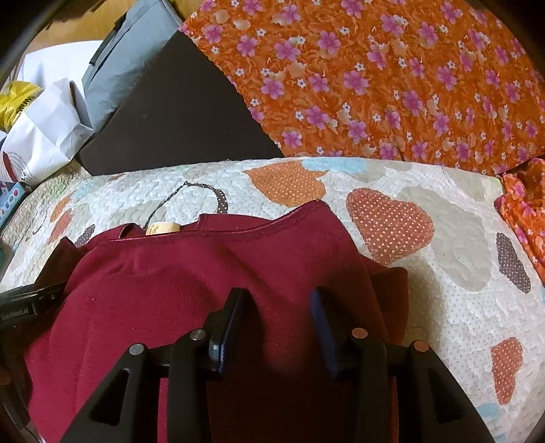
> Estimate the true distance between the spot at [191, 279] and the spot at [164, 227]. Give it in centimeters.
8
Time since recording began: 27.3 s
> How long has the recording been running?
The recording has been running for 27.3 s.
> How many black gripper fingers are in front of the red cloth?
Two
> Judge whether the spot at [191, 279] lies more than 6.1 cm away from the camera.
Yes
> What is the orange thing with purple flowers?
Floral fabric
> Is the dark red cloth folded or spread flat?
Folded
